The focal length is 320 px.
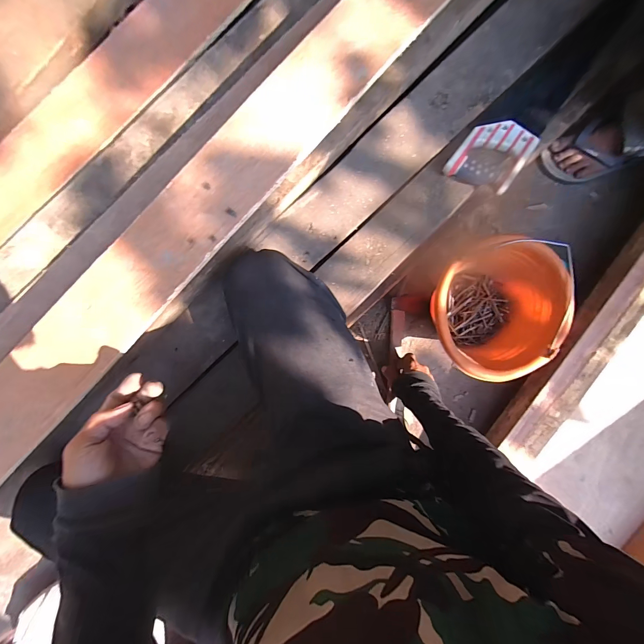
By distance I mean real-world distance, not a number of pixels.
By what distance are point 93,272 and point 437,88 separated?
609mm

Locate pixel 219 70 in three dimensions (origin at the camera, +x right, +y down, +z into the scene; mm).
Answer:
(-161, -394, 498)

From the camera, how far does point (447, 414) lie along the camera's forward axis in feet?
1.676

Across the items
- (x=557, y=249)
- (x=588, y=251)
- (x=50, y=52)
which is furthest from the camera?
(x=588, y=251)

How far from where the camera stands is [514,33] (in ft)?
1.799

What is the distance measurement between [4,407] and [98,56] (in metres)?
0.535

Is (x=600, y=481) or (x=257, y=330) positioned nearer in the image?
(x=257, y=330)

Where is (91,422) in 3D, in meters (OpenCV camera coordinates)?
(-0.218, 0.095, 0.302)

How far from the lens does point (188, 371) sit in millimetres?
547

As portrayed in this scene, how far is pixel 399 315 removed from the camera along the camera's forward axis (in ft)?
2.298

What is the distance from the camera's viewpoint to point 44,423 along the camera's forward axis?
15.60 inches

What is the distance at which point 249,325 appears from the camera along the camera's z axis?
1.407 feet

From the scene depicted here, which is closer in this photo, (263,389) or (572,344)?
(263,389)

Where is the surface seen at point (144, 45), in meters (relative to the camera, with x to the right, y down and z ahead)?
(-0.284, -0.443, 0.510)

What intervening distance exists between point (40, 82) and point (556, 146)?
964 millimetres

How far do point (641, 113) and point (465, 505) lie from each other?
78.0cm

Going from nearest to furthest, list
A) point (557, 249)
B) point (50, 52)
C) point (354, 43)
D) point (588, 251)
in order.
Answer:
point (354, 43) → point (50, 52) → point (557, 249) → point (588, 251)

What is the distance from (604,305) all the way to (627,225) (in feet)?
0.619

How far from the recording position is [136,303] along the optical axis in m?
0.404

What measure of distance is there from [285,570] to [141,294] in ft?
1.136

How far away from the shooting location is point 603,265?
643 mm

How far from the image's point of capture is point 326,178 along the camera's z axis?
539 millimetres
